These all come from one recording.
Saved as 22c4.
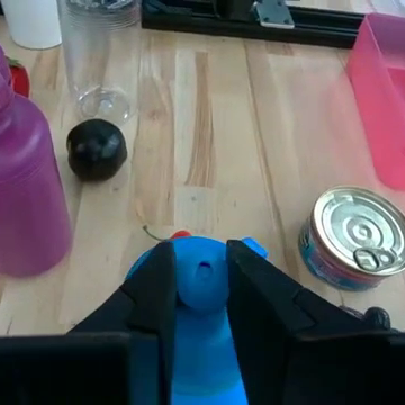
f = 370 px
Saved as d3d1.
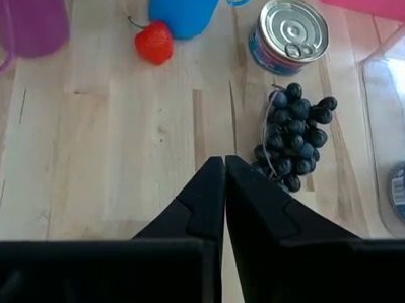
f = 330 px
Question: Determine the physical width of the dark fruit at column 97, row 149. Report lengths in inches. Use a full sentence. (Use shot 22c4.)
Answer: The real width of the dark fruit at column 97, row 149 is roughly 2.0 inches.

